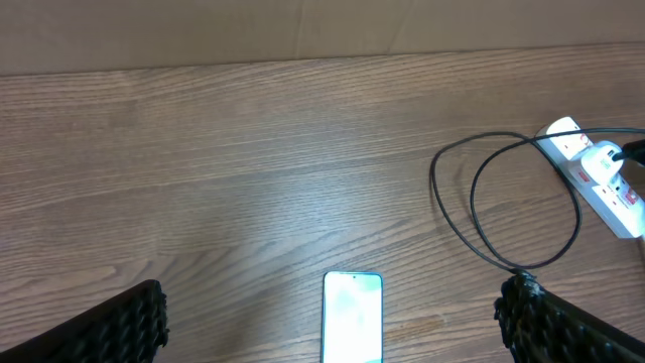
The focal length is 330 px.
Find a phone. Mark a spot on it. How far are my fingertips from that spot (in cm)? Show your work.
Where the fingertips would meet: at (320, 298), depth ≈ 9.5 cm
Phone: at (353, 296), depth ≈ 41.1 cm
Ahead = object depth - fingertip depth = 41.1 - 9.5 = 31.6 cm
Right of the fingertips ≈ 3.9 cm
Down from the fingertips ≈ 11.0 cm
Straight-line distance = √(ahead² + right² + down²) = √(31.6² + 3.9² + 11.0²) = 33.7 cm
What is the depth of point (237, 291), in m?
0.397
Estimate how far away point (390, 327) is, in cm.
41.8
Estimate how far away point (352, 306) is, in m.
0.409
